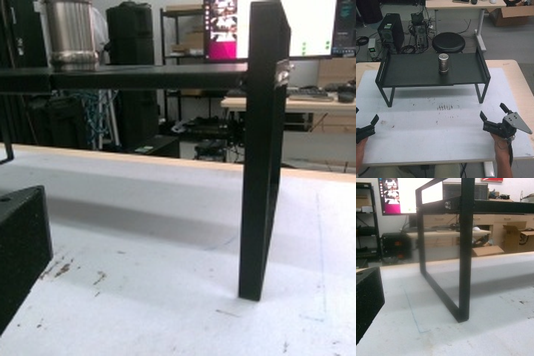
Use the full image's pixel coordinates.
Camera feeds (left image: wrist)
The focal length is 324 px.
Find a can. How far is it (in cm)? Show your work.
Position in the image: (70, 33)
Opposite edges: (50, 37), (92, 32)
Span in pixels = √((92 - 50)² + (37 - 32)²) = 42 px
Actual span ≈ 3.6 cm
Distance from the camera = focal length × actual span / span in pixels = 324 × 3.6 / 42 = 27.8 cm
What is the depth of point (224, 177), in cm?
43.2
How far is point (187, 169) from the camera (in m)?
0.47
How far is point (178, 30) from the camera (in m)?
3.22
